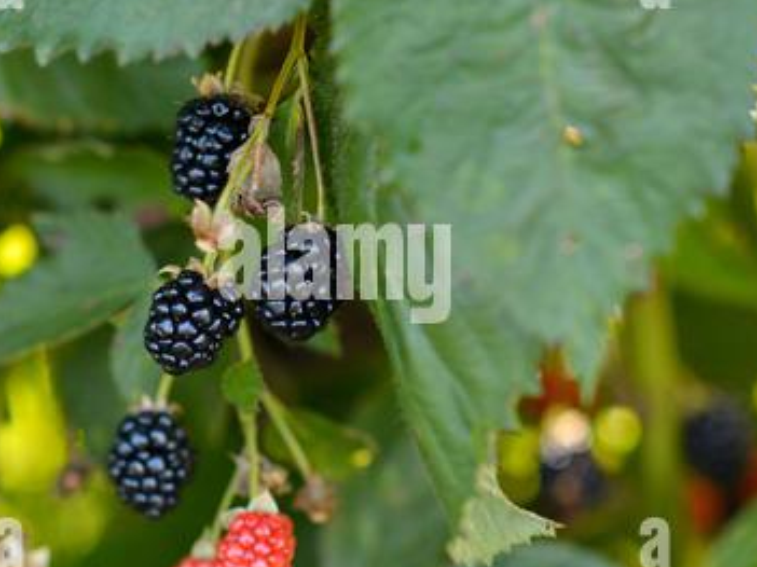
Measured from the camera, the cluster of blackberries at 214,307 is 0.421 m away.
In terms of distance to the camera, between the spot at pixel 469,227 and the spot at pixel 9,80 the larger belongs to the spot at pixel 9,80.
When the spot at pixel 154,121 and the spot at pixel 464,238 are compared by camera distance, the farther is the spot at pixel 154,121.
